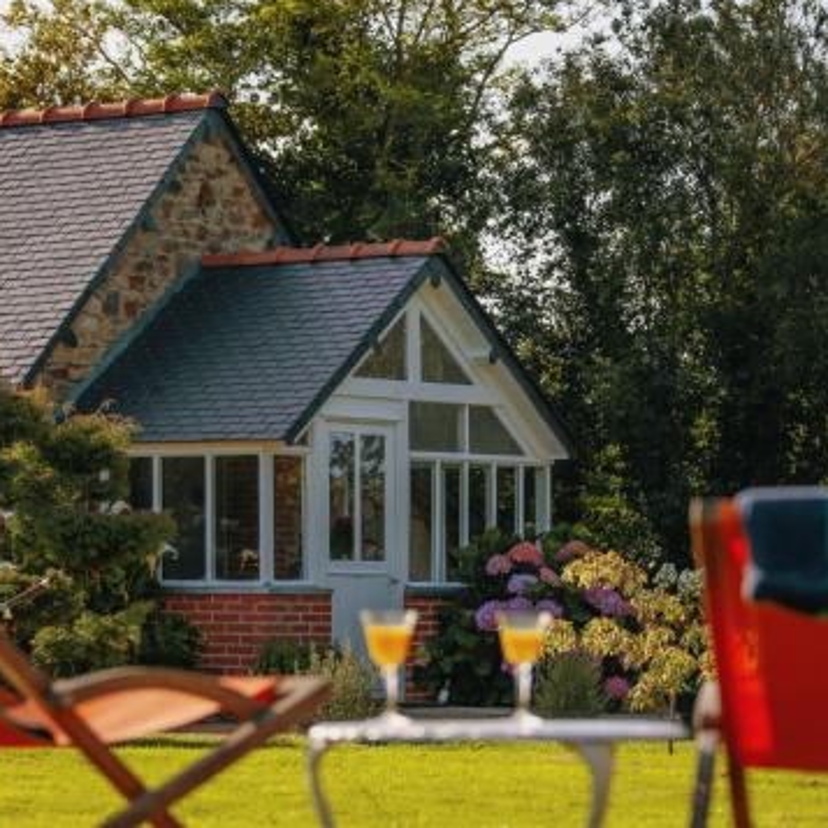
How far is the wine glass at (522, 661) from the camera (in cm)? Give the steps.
Endpoints: (522, 611), (522, 717)
Real size ≈ 23.1 cm
Apparent size = 717 − 611 = 106 px
Focal length ≈ 2750 px
Distance = focal length × real size / apparent size = 2750 × 23.1 / 106 = 599.3 cm
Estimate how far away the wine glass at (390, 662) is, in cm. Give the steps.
Endpoints: (390, 610), (390, 716)
Real size ≈ 23.1 cm
Apparent size = 716 − 610 = 106 px
Distance = focal length × real size / apparent size = 2750 × 23.1 / 106 = 599.3 cm
